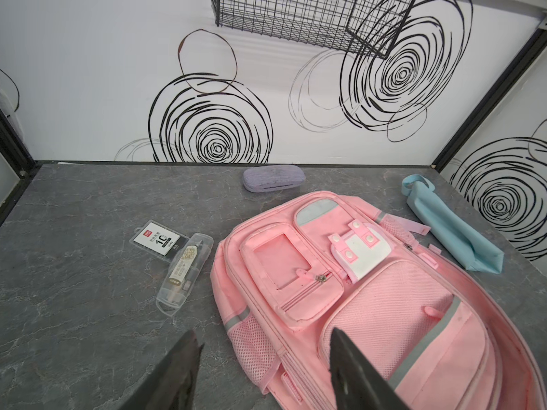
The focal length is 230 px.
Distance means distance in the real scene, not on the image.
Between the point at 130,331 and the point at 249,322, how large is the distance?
0.172 meters

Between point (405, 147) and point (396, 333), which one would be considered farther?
point (405, 147)

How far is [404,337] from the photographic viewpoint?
0.311 metres

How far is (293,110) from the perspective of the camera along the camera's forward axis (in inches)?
23.67

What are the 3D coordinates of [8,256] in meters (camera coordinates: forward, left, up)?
(0.350, 0.426, -0.077)

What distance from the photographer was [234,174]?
1.931 feet

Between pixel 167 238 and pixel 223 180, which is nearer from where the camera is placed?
pixel 167 238

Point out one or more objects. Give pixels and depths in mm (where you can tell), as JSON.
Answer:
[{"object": "clear pen case", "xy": [184, 273]}, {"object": "white card", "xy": [159, 241], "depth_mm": 409}]

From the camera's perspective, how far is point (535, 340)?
0.435 m

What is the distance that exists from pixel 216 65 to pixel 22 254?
47.8 centimetres

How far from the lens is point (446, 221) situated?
0.547 metres

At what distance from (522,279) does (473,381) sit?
412 millimetres

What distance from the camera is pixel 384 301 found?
13.34 inches

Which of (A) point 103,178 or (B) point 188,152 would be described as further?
(B) point 188,152

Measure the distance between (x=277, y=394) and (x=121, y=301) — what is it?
0.846 feet

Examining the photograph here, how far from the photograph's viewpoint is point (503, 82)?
66.0 cm

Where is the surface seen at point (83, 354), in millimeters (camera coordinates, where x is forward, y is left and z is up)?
(289, 250, -184)

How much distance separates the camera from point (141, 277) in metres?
0.371
